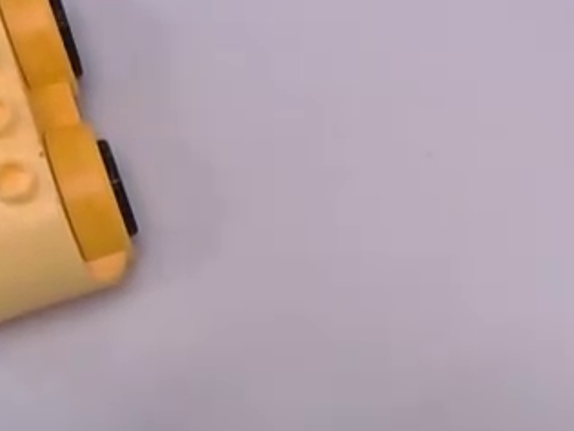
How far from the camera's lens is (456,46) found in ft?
0.767

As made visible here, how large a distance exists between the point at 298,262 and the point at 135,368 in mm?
53

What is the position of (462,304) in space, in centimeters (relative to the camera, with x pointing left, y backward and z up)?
(-5.3, -21.1, -2.7)

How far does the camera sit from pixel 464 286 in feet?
0.699

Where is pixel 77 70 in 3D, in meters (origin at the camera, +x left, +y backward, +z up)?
(0.056, -0.199, 0.039)

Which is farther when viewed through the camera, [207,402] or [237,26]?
[237,26]

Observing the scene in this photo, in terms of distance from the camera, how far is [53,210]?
0.542 ft

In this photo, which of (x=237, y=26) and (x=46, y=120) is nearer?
(x=46, y=120)

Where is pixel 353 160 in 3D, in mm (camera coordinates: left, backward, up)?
(-21, -218, 17)

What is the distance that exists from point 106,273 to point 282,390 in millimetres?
58

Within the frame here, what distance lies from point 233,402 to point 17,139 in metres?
0.087

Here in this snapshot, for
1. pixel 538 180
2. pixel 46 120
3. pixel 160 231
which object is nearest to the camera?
pixel 46 120

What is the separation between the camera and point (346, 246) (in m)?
0.211

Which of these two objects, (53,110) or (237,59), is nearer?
(53,110)

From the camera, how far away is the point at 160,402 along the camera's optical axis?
194 mm

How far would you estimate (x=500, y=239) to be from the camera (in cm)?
21.8

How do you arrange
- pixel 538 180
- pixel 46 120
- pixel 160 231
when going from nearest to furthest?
pixel 46 120
pixel 160 231
pixel 538 180

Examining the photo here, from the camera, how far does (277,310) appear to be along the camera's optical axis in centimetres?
20.4

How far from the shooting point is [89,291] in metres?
0.187

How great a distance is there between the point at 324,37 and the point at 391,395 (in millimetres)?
113

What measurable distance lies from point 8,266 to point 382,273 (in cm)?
10.1

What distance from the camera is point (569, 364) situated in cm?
21.1

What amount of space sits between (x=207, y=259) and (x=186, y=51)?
0.064 meters
